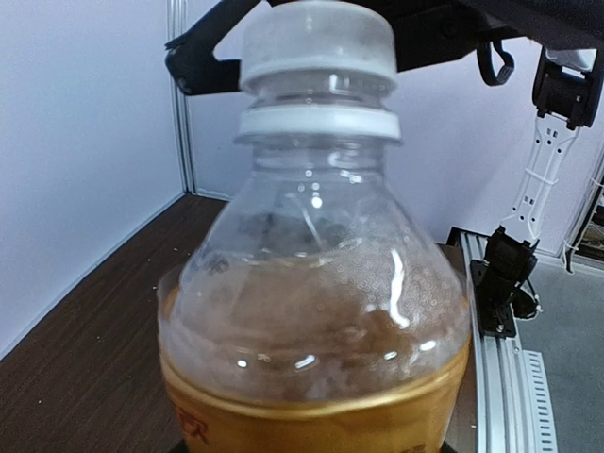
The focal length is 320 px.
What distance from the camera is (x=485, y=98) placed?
1.775 ft

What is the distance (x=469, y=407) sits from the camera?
0.349 m

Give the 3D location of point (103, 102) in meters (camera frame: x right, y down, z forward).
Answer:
(-0.411, -0.266, 0.500)

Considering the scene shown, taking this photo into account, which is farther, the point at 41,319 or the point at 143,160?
the point at 143,160

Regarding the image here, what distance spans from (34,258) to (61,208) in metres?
0.106

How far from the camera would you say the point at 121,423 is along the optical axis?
0.302m

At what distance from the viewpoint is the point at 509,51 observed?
0.472 m

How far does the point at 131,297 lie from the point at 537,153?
0.678m

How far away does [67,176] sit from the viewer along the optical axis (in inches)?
18.13

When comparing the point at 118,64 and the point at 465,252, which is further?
the point at 465,252

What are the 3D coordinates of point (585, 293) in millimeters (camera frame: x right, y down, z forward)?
(624, 128, 524)

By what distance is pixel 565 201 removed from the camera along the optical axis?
1.852 ft

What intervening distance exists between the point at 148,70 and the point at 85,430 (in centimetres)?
70.5

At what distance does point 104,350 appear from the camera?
0.389 m

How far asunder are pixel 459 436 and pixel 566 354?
0.902 feet

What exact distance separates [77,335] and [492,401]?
24.94 inches

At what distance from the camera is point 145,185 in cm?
68.2

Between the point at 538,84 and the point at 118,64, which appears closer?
the point at 538,84

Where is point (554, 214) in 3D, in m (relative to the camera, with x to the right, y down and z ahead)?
(0.571, -0.051, 0.590)

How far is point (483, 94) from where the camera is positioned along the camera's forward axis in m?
0.538

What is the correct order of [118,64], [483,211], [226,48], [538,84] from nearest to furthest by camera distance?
[538,84], [118,64], [226,48], [483,211]

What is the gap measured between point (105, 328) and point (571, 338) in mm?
810

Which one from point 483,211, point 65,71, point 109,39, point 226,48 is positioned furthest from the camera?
point 483,211
